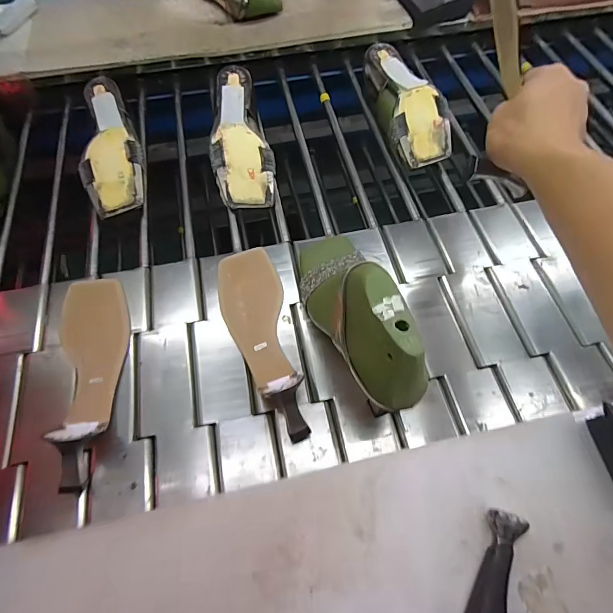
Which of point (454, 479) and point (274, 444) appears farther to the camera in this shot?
point (274, 444)

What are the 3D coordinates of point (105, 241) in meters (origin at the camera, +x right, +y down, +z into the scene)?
(-0.393, -0.123, 0.711)

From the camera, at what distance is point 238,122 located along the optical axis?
53.9 centimetres

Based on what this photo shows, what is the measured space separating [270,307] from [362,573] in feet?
0.933

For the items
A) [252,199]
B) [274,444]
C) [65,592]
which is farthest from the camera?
[252,199]

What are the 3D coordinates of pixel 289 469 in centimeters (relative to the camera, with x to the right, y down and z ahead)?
(-1.8, 16.6, 36.4)

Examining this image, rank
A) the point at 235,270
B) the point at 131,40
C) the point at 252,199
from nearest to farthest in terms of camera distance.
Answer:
1. the point at 235,270
2. the point at 252,199
3. the point at 131,40

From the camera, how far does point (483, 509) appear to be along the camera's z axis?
0.303 metres

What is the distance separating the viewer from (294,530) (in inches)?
11.47

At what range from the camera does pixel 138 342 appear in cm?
43.0

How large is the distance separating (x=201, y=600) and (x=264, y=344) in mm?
242

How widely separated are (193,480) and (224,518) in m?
0.075

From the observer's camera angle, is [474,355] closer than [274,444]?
No

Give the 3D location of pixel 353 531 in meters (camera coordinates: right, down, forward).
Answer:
(0.038, 0.184, 0.292)

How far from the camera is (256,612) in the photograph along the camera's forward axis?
26.1 centimetres

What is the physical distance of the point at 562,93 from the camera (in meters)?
0.345

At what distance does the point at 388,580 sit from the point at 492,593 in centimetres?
7.2

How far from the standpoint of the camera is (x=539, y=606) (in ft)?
0.893

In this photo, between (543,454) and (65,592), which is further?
(543,454)

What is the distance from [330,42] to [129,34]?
352mm

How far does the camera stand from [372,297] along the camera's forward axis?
31.4 cm

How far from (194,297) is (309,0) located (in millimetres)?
643

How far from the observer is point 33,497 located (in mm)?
343
